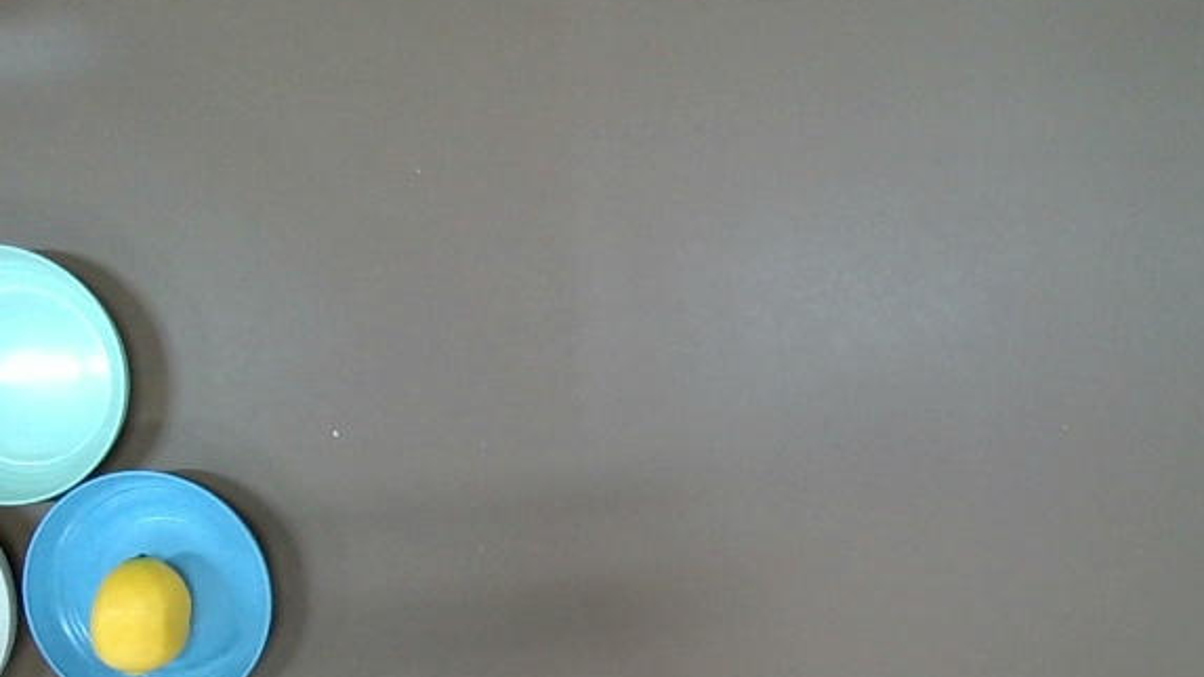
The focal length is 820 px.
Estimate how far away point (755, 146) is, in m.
0.59
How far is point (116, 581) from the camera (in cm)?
60.0
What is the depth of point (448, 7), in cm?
59.2
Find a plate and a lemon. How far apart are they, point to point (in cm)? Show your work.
Plate: pixel (129, 514), depth: about 64.0 cm
Lemon: pixel (141, 604), depth: about 59.5 cm
Gap across the image: about 7.5 cm
Depth gap = 64.0 - 59.5 = 4.5 cm
Total distance = sqrt(gap across the image^2 + depth gap^2) = sqrt(7.5^2 + 4.5^2) = 8.7 cm
